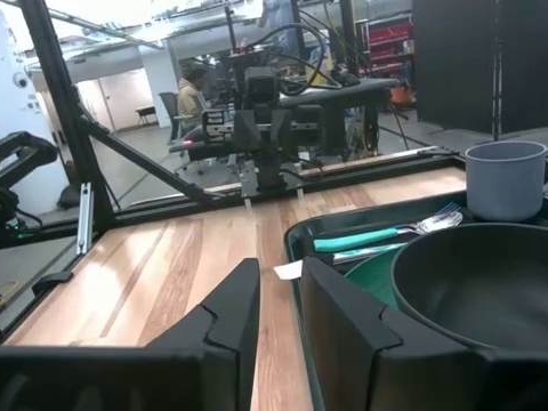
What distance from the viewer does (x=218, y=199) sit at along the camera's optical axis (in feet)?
2.557

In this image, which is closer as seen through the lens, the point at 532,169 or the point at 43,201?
the point at 532,169

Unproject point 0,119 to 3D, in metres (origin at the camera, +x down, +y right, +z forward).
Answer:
(-1.004, -3.178, 4.045)

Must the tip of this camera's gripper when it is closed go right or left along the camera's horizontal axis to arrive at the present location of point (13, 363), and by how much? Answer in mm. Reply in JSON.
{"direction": "left", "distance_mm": 27}

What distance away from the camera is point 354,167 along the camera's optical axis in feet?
2.754

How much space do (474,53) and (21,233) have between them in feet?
14.922

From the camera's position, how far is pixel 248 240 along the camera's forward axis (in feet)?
1.982

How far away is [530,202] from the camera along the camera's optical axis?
473 mm

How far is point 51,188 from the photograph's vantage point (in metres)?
4.389

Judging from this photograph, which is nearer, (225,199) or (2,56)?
(225,199)

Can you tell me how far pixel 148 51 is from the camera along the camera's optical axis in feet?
14.781

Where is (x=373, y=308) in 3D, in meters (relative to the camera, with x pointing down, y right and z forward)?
(0.020, 0.020, 0.075)

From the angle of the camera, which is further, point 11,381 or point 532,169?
point 532,169

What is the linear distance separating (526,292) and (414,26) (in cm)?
507.7

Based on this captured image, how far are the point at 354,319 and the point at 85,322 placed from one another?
46.8 cm

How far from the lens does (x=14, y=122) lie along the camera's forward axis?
4156 millimetres

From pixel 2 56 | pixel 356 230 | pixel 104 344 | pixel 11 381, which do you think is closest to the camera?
pixel 11 381

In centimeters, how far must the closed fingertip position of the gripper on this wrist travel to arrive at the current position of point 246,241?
49.5

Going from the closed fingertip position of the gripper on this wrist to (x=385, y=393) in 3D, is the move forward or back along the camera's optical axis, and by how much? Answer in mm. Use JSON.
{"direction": "back", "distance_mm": 51}

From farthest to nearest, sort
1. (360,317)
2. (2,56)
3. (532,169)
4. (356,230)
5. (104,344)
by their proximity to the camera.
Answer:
(2,56)
(356,230)
(532,169)
(104,344)
(360,317)

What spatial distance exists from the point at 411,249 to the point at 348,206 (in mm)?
363

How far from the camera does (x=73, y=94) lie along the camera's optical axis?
670mm

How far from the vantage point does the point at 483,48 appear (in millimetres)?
3981

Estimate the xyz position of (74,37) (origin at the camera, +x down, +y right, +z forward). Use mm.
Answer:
(-2029, -2399, 4274)

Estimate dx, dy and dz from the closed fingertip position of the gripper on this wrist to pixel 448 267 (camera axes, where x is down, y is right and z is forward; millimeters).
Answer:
(33, 144, 214)

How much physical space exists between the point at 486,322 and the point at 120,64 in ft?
16.468

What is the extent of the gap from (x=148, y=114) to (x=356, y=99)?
4011mm
